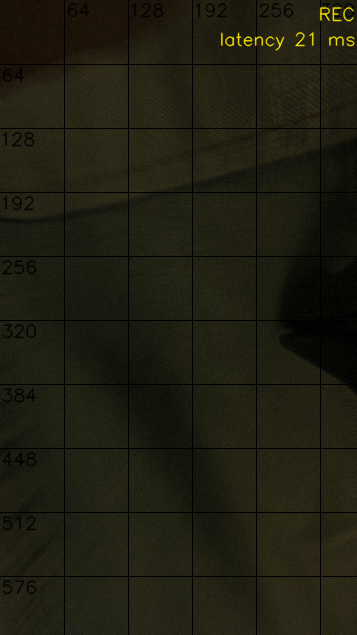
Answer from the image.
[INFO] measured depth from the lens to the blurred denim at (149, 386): 12.4 centimeters
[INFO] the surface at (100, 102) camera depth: 10.3 centimeters
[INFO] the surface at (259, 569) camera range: 14.1 centimeters
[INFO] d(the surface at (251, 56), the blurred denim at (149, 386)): 11.6 centimeters
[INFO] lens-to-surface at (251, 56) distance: 9.9 centimeters
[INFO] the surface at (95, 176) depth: 10.8 centimeters
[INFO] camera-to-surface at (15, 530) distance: 14.0 centimeters
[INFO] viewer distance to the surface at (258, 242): 11.1 centimeters
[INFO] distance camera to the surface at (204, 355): 12.1 centimeters
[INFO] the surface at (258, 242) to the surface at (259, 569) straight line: 14.1 centimeters
